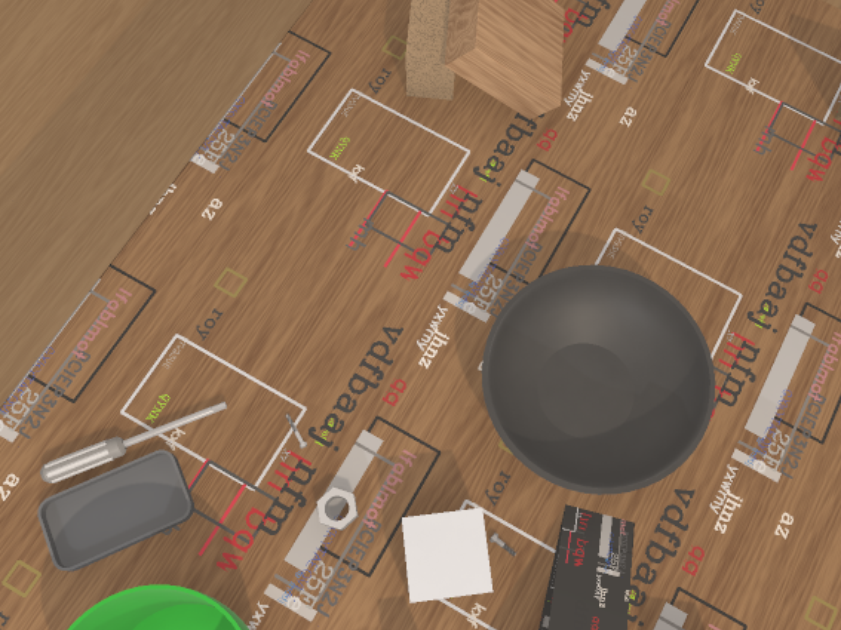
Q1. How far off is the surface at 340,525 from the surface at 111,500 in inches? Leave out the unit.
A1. 6.4

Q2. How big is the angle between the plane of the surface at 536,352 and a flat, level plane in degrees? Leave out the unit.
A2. 27

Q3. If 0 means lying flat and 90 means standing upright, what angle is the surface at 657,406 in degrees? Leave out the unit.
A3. 31

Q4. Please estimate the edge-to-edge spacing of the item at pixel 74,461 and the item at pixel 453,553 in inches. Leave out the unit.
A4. 6.0

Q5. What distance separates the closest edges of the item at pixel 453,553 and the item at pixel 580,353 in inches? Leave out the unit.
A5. 1.6

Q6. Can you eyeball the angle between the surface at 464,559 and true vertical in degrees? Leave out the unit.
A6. 90

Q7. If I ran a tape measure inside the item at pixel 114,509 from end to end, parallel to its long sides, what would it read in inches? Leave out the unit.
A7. 3.6

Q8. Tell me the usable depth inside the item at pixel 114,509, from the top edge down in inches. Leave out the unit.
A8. 0.3

